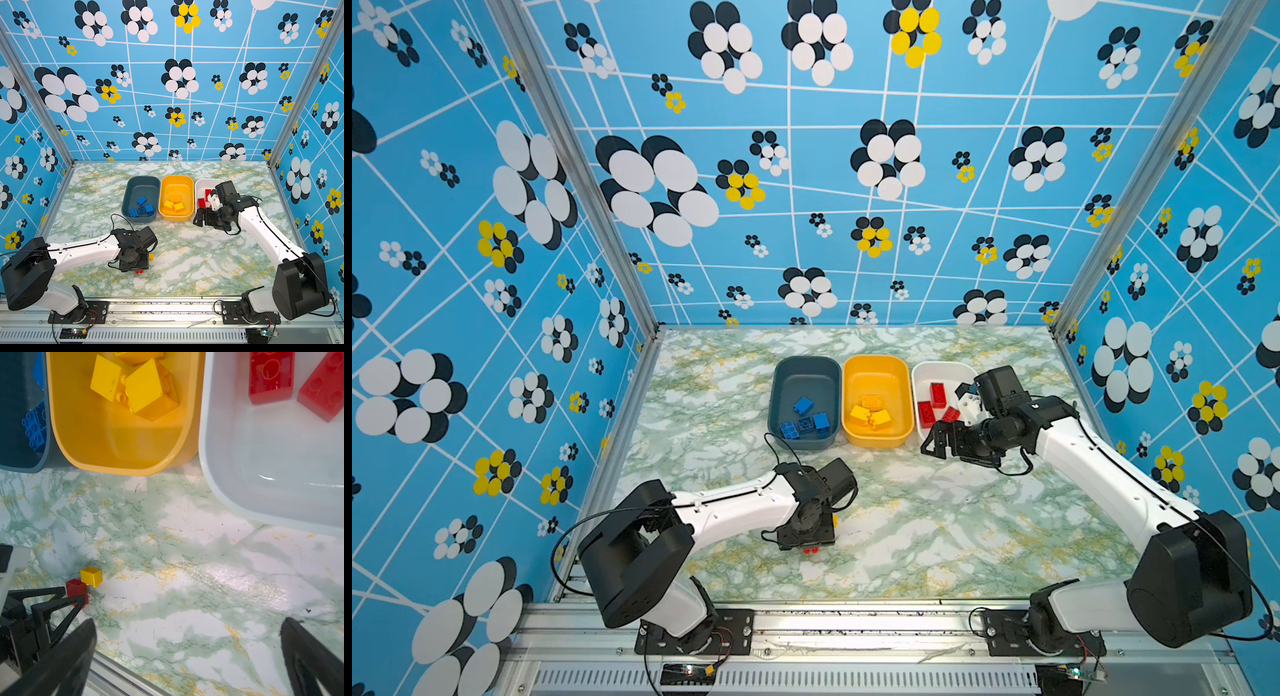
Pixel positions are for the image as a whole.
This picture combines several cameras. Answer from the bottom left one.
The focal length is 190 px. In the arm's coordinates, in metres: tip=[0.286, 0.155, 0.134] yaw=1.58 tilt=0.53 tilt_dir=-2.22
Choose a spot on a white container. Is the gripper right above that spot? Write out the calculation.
White container: at (314, 456)
Spot straight below the gripper: (233, 553)
Offset right in the picture ≈ 0.065 m
Offset up in the picture ≈ 0.090 m
Picture right, in the arm's axes = (cos(yaw), sin(yaw)) = (cos(1.58), sin(1.58)) = (-0.009, 1.000)
Picture up, in the arm's axes = (-sin(yaw), cos(yaw)) = (-1.000, -0.009)
Move = offset right × picture right + offset up × picture up = 0.065 × (-0.009, 1.000) + 0.090 × (-1.000, -0.009) = (-0.091, 0.064) m
New position = tip + move = (0.286, 0.155) + (-0.091, 0.064) = (0.195, 0.219) m
Distance to move = √((-0.091)² + 0.064²) = 0.111 m
Lined up (within 0.02 m)? 0.111 ≥ 0.02, so no
